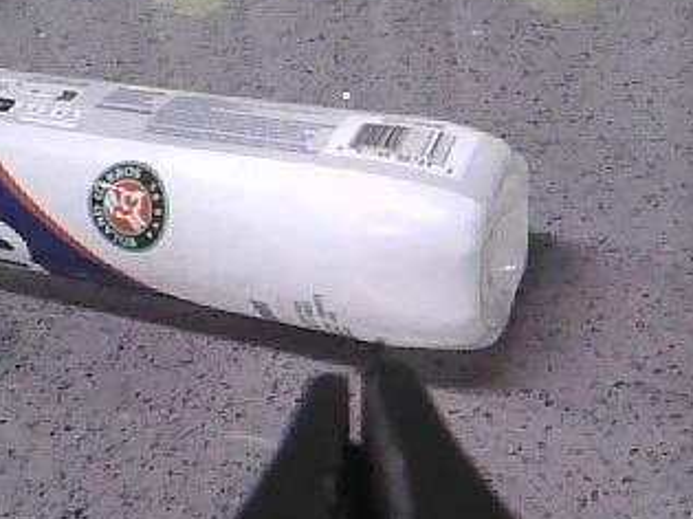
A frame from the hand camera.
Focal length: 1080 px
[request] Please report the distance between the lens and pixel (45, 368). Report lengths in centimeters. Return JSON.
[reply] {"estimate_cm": 38.1}
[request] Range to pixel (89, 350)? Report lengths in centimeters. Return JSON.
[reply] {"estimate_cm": 38.4}
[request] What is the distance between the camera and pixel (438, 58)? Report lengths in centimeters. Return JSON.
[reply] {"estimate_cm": 49.2}
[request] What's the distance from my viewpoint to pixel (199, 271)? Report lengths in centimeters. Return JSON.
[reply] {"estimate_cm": 33.9}
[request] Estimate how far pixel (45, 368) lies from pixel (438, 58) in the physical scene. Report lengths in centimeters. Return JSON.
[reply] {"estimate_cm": 22.5}
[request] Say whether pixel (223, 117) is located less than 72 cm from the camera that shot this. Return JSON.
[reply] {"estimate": true}
